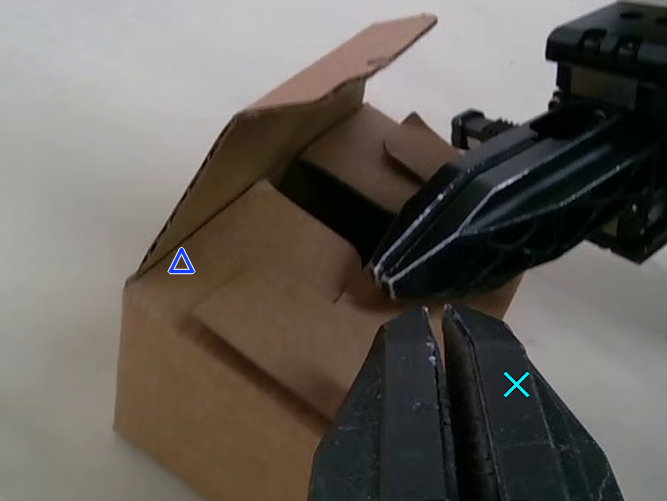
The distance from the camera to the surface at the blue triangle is 4.8 in.
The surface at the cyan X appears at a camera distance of 2.6 in.
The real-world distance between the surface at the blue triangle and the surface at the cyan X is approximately 3.1 in.
